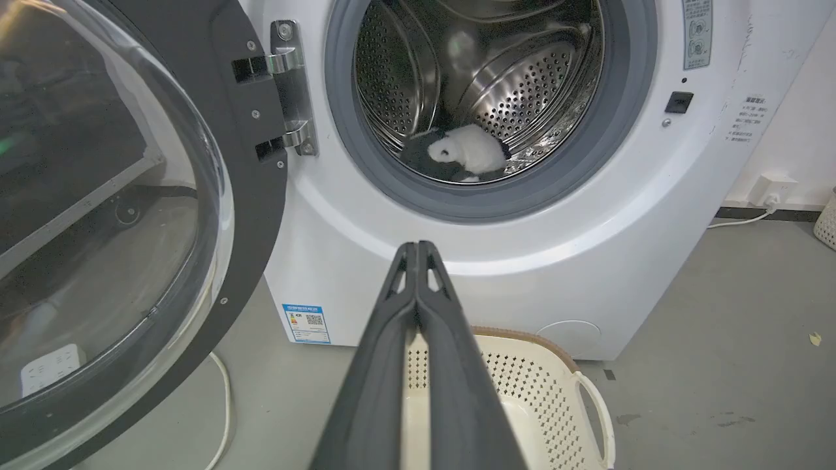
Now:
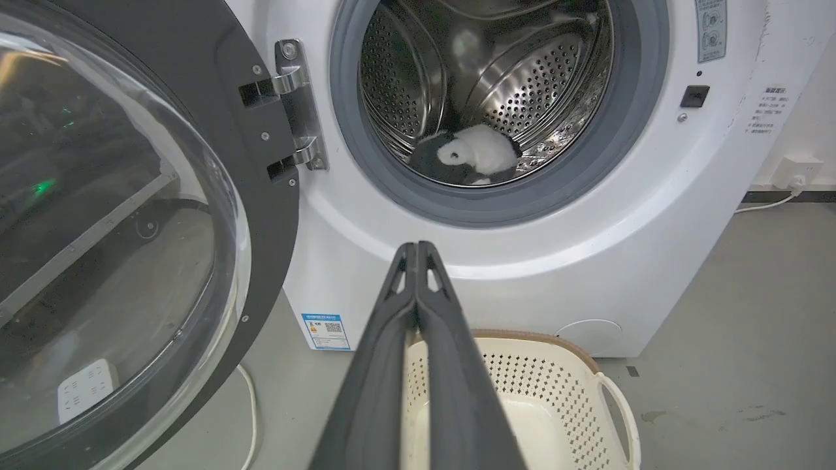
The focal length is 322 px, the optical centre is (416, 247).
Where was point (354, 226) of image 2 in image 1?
[341, 215]
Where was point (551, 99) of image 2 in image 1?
[541, 105]
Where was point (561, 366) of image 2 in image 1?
[540, 365]
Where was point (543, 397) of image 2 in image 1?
[521, 396]
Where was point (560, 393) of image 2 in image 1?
[538, 393]
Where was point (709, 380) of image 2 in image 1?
[683, 385]
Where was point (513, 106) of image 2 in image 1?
[504, 110]
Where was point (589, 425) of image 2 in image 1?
[565, 425]
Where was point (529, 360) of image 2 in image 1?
[509, 359]
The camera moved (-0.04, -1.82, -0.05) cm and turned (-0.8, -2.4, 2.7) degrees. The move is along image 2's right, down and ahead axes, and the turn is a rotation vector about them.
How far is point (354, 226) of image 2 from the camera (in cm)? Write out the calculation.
Match in image 1: (341, 215)
Lens distortion: small
With the camera's turn undone = (341, 215) rotated by (0.8, 2.4, -2.7) degrees = (353, 214)
Shift in y = 214 - 226 = -12 px
Pixels from centre = 214 - 247 = -33 px
Depth = (focal length × move down - pixels from centre × move ahead) / shift = (322 × (-1.82) - (-33) × (-0.05)) / (-12) = (-586.04 - 1.65) / (-12) = -587.69 / (-12) = 49.0 cm
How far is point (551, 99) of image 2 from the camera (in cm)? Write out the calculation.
Match in image 1: (541, 105)
Lens distortion: small
With the camera's turn undone = (541, 105) rotated by (0.8, 2.4, -2.7) degrees = (550, 91)
Shift in y = 91 - 99 = -8 px, too small to triangulate
Depth by eye ≈ 75.6 cm
